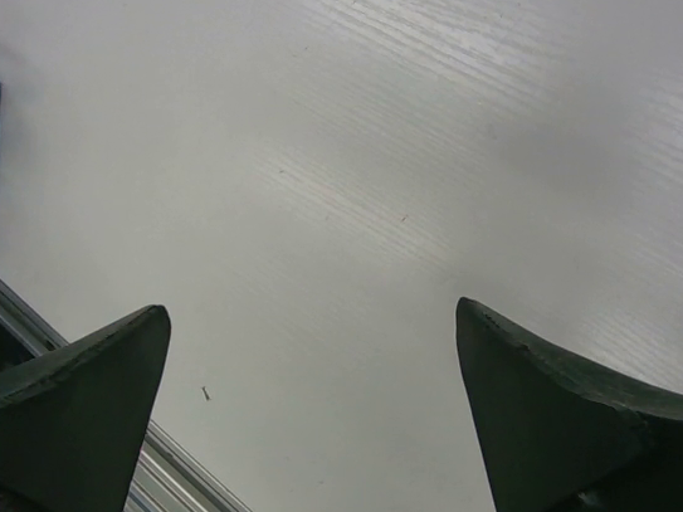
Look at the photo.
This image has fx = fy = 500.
The camera is separated from the surface at [620, 425] by 7 centimetres.
From the camera, the surface at [94, 130] is more distant than the surface at [462, 228] by 12 centimetres.
Between the surface at [522, 344] and the surface at [308, 258], the one lying at greater depth is the surface at [308, 258].
